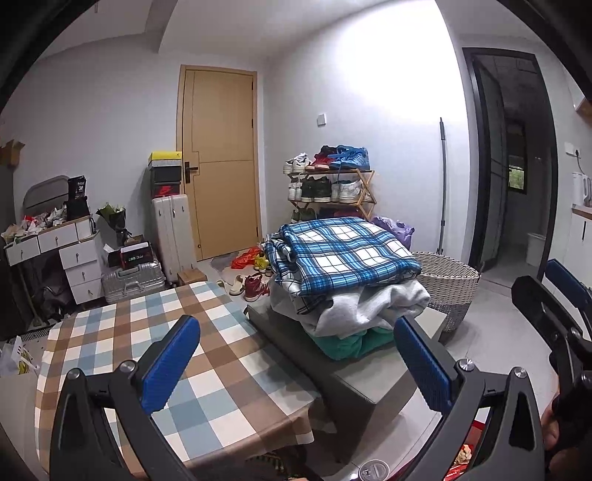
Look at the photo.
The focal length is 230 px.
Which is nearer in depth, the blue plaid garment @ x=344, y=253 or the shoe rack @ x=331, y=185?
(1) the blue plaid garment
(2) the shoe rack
1
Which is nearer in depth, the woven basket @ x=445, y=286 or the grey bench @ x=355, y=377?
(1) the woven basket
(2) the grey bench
2
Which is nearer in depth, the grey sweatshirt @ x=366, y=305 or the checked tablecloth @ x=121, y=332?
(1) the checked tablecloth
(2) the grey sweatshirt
2
